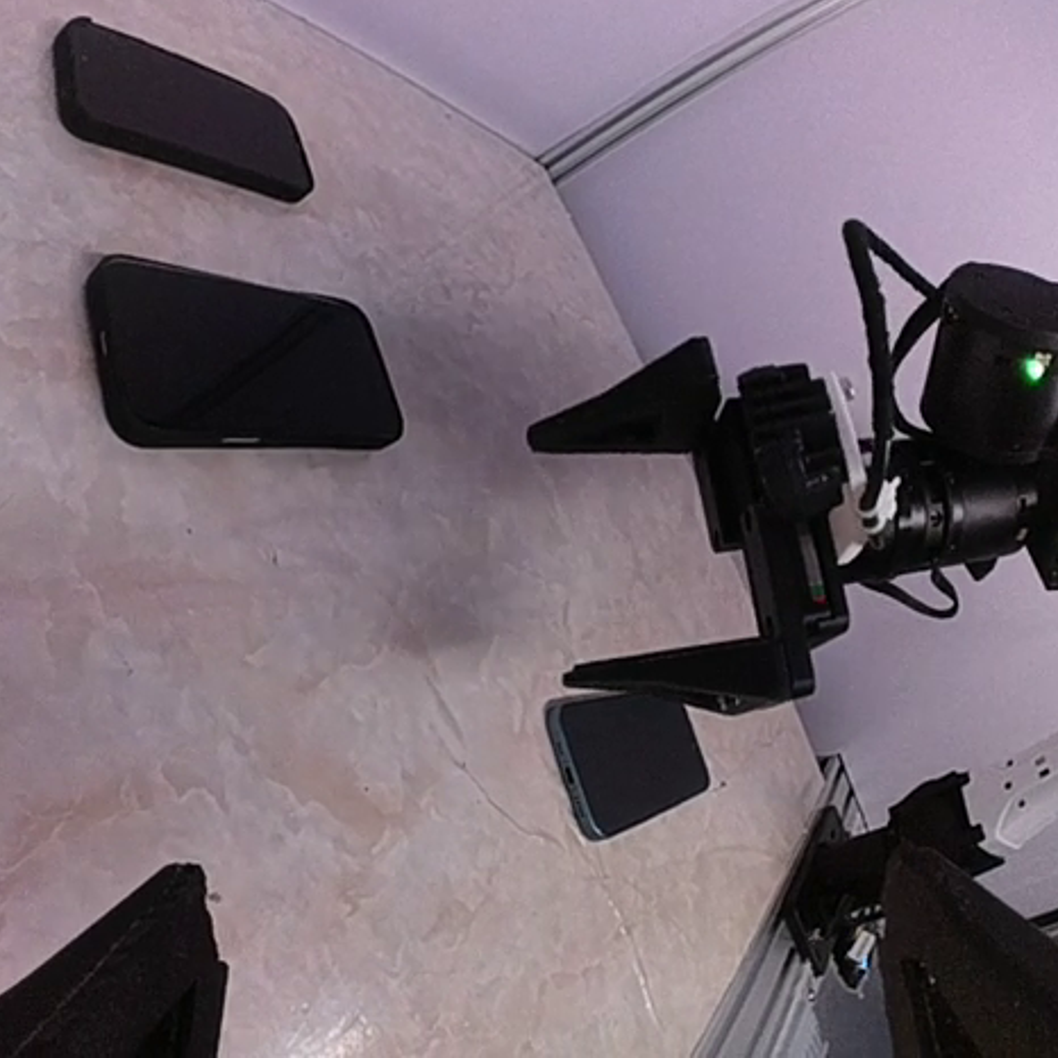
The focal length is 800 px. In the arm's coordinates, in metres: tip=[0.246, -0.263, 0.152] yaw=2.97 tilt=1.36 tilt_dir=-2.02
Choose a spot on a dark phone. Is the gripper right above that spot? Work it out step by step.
Dark phone: at (210, 359)
Spot straight below the gripper: (89, 969)
Offset right in the image ≈ -0.030 m (measured parallel to the ground, though from here the point appears right of the landing spot)
Offset up in the image ≈ 0.207 m
Image right, in the arm's axes = (cos(yaw), sin(yaw)) = (cos(2.97), sin(2.97)) = (-0.985, 0.171)
Image up, in the arm's axes = (-sin(yaw), cos(yaw)) = (-0.171, -0.985)
Move = offset right × image right + offset up × image up = -0.030 × (-0.985, 0.171) + 0.207 × (-0.171, -0.985) = (-0.006, -0.209) m
Goal = tip + move = (0.246, -0.263) + (-0.006, -0.209) = (0.240, -0.472) m
Length of the move = √((-0.006)² + (-0.209)²) = 0.209 m
Lined up (within 0.02 m)? 0.209 ≥ 0.02, so no
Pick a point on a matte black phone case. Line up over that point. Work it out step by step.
Matte black phone case: at (135, 98)
Spot straight below the gripper: (89, 969)
Offset right in the image ≈ -0.126 m (measured parallel to the ground, though from here the point appears right of the landing spot)
Offset up in the image ≈ 0.310 m
Image right, in the arm's axes = (cos(yaw), sin(yaw)) = (cos(2.97), sin(2.97)) = (-0.985, 0.171)
Image up, in the arm's axes = (-sin(yaw), cos(yaw)) = (-0.171, -0.985)
Move = offset right × image right + offset up × image up = -0.126 × (-0.985, 0.171) + 0.310 × (-0.171, -0.985) = (0.071, -0.327) m
Goal = tip + move = (0.246, -0.263) + (0.071, -0.327) = (0.317, -0.590) m
Length of the move = √(0.071² + (-0.327)²) = 0.335 m
Lined up before the move (within 0.02 m)? 0.335 ≥ 0.02, so no
